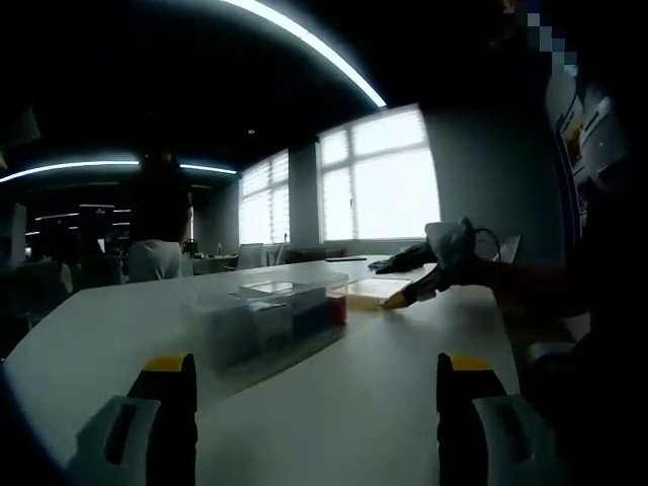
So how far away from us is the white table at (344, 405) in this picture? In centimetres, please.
~13.7 centimetres
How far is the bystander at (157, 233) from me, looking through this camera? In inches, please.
~40.4 inches
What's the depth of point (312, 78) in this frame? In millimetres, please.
~1951 millimetres
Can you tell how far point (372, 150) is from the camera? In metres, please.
~2.420 metres
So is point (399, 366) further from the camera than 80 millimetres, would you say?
yes
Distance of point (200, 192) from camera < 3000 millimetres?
no
